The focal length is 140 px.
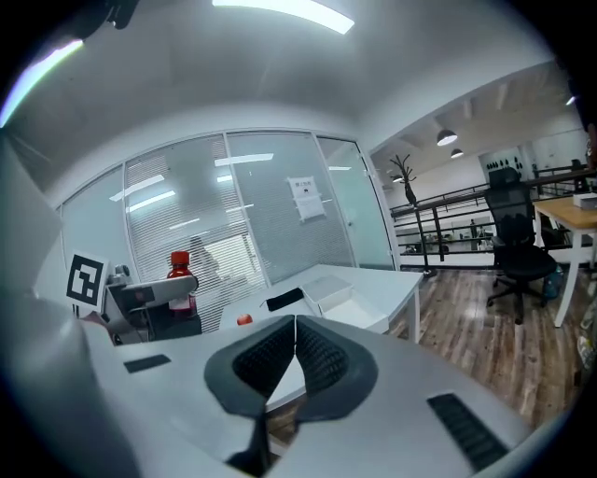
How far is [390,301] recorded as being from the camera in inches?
19.03

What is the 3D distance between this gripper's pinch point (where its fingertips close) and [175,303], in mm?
177

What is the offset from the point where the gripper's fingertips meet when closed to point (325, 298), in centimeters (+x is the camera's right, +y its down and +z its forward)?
(11.2, 16.7, 43.8)

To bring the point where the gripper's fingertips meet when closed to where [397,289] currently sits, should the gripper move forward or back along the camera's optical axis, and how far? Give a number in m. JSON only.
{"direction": "forward", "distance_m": 0.421}

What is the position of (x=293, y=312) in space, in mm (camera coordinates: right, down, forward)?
(-30, 348, 677)

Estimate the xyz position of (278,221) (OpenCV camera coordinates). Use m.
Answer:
(-0.194, -0.208, 1.298)

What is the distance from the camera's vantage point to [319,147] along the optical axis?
1.55 m

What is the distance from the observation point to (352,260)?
1.65m

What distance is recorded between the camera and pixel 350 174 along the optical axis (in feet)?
5.99

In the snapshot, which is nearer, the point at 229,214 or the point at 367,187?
the point at 229,214

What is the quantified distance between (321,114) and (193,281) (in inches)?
99.42

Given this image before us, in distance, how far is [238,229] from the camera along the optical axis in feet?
3.75

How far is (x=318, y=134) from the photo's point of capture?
1585 mm

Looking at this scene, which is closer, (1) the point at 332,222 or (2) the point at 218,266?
(2) the point at 218,266

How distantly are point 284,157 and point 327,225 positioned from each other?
2.894ft

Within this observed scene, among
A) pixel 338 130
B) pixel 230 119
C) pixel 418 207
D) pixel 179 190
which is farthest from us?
pixel 338 130

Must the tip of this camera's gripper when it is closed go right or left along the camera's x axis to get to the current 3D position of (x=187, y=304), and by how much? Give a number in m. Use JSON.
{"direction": "left", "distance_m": 0.153}

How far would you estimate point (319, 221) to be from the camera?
149.0 centimetres

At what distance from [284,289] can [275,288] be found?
0.15 metres

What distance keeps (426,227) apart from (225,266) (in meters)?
2.73

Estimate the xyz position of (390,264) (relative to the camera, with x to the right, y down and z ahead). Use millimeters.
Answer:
(1506, 342, 2079)

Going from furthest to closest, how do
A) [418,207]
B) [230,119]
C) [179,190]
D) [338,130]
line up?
[338,130]
[418,207]
[230,119]
[179,190]

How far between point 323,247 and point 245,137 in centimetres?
142.8

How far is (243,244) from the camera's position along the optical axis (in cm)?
115.5

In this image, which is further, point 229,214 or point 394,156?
point 394,156

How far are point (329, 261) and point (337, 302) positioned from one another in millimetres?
960

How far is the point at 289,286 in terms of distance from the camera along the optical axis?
3.539 feet
